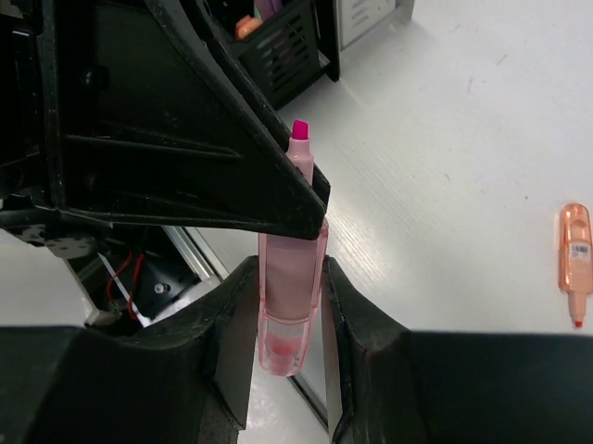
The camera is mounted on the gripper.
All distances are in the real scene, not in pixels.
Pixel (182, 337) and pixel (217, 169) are 5.6 centimeters apart.
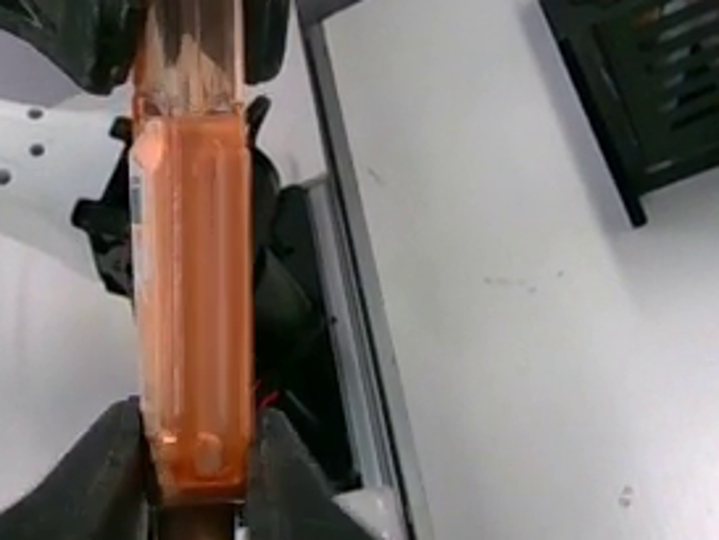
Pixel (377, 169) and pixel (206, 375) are 48.5 centimeters apart.
